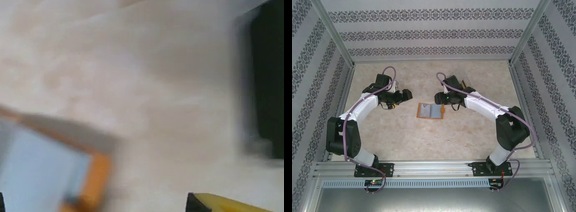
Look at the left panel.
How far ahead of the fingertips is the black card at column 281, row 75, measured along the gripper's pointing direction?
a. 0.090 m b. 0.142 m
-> a. 0.090 m
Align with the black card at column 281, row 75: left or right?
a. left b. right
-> b. right
